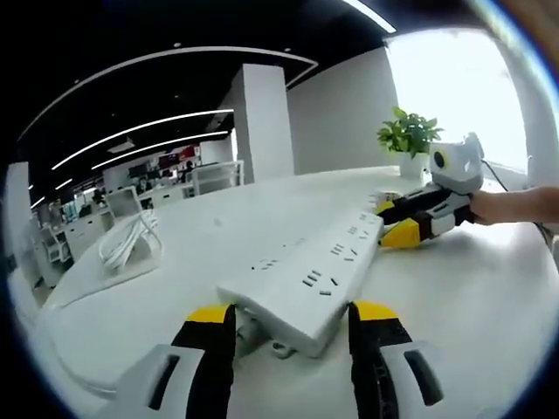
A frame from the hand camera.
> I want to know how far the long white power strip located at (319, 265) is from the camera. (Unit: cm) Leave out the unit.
12.9
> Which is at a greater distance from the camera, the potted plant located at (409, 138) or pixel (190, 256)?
potted plant located at (409, 138)
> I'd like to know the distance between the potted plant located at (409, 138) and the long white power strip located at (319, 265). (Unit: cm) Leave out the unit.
86.5
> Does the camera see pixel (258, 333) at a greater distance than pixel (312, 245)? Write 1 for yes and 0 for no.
0
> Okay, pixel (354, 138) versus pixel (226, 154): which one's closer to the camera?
pixel (354, 138)
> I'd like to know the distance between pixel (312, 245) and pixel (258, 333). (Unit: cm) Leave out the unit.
8.1
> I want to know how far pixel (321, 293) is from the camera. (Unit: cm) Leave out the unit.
10.7
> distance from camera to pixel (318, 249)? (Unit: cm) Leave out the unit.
14.6
